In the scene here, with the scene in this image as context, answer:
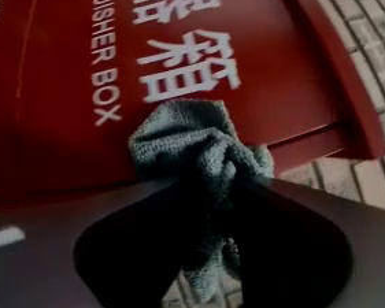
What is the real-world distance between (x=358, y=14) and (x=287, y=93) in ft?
1.28

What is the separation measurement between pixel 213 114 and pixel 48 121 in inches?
4.68

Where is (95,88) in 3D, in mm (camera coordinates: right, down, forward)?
(-68, -41, 134)

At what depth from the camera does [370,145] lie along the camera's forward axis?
0.10 meters

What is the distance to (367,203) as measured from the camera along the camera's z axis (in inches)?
11.18

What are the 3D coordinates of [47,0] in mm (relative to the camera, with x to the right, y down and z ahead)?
(-150, -132, 146)

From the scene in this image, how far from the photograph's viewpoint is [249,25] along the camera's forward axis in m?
0.12

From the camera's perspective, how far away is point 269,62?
0.12 metres

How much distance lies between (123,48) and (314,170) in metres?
0.30

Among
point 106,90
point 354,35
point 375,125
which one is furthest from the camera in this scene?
point 354,35

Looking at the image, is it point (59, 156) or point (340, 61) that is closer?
point (340, 61)

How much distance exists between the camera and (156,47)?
12.7 cm

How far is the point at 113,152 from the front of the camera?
0.13 meters

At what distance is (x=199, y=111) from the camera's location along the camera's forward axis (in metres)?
0.12

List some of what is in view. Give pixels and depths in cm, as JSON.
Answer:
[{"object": "crumpled grey cloth", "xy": [194, 147], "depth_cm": 11.8}]

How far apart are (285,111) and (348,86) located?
43 millimetres

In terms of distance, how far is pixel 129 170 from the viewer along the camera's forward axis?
0.428 ft
